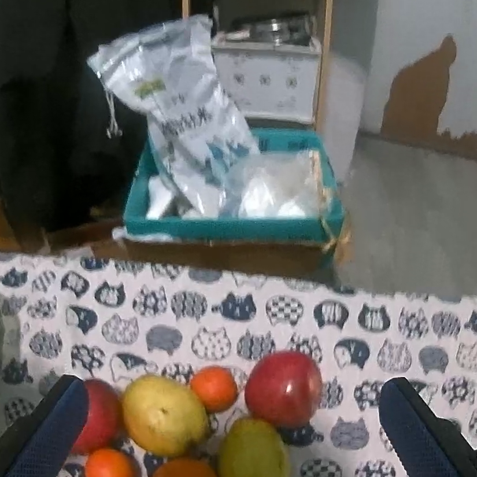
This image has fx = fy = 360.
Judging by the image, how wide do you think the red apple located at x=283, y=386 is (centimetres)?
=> 6.4
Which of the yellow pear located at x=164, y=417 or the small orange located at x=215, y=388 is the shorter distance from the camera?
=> yellow pear
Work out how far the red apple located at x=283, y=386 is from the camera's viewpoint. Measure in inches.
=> 11.0
